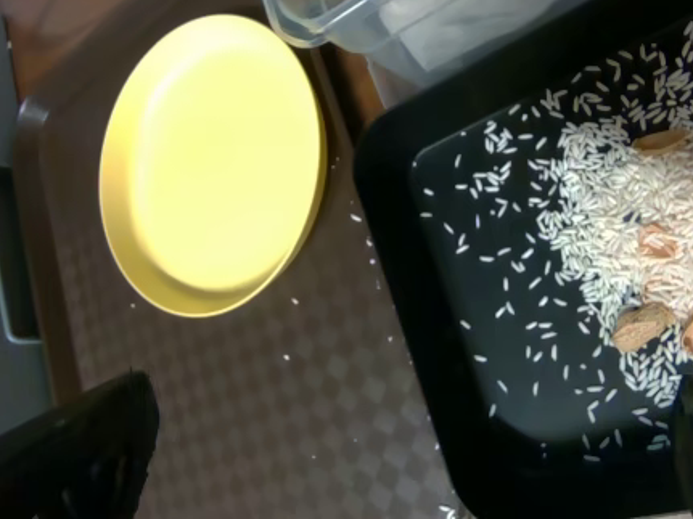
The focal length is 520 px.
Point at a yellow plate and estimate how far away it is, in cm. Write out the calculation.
Position in the image: (213, 156)
Opposite edges: (212, 16), (212, 314)
Apparent size = 314 − 16 = 298 px
Actual size ≈ 18.1 cm
Depth = focal length × actual size / apparent size = 520 × 18.1 / 298 = 31.6 cm
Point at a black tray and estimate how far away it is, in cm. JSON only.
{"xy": [524, 476], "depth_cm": 23.8}
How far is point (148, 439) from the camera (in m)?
0.091
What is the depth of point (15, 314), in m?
0.386
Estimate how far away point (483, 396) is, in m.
0.249
